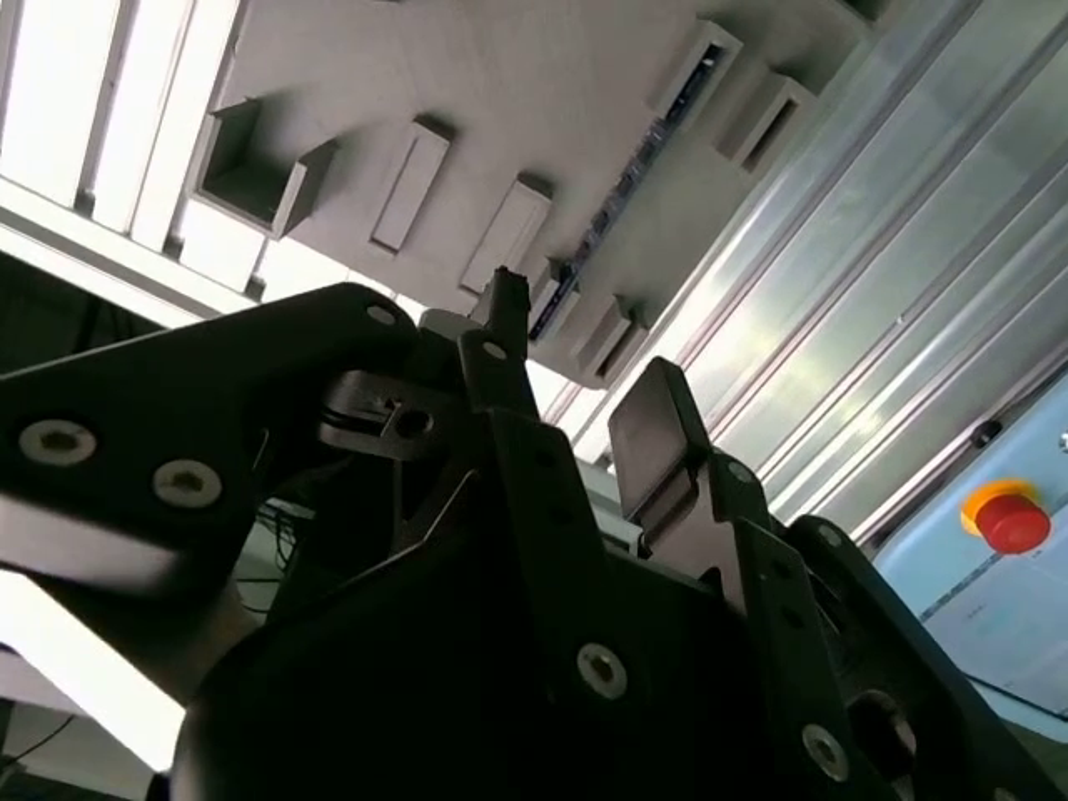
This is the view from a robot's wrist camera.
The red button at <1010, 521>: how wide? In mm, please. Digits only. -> 27
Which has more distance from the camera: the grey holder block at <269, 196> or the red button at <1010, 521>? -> red button
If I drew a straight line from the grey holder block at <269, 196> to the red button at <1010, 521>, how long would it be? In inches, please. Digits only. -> 14.6
